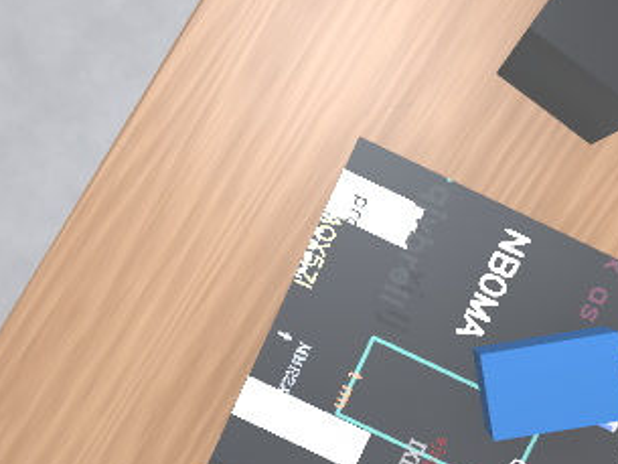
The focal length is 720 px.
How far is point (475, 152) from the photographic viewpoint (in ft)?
0.92

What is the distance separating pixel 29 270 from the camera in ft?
4.06

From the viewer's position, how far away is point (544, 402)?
244mm

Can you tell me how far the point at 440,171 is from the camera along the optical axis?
281 mm

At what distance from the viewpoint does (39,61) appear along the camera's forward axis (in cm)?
124.5

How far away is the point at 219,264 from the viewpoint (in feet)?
0.94

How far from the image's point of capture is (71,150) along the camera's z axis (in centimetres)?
123.6
